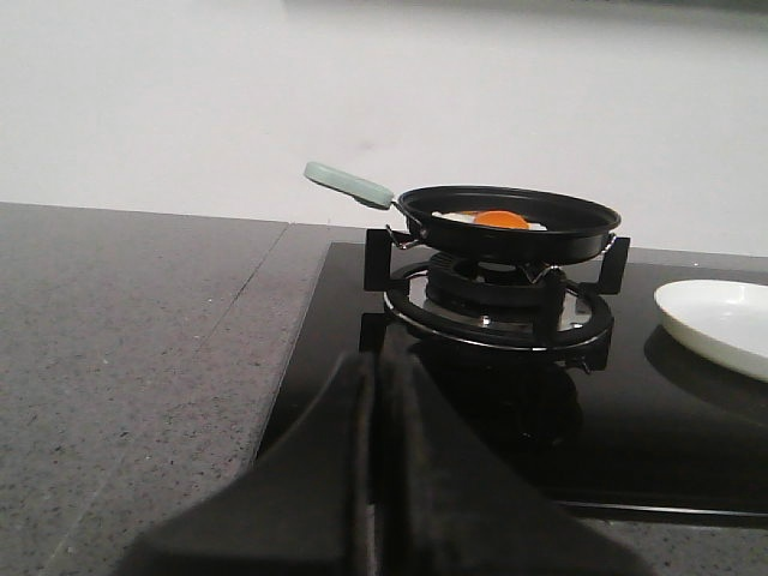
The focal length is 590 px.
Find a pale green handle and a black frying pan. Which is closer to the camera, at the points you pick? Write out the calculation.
Pale green handle: pixel (372, 195), depth ≈ 40.2 cm
Black frying pan: pixel (553, 210), depth ≈ 50.5 cm
Comparison: 40.2 < 50.5
Answer: pale green handle
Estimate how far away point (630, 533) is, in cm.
24.5
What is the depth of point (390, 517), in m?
0.083
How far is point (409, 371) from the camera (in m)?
0.109
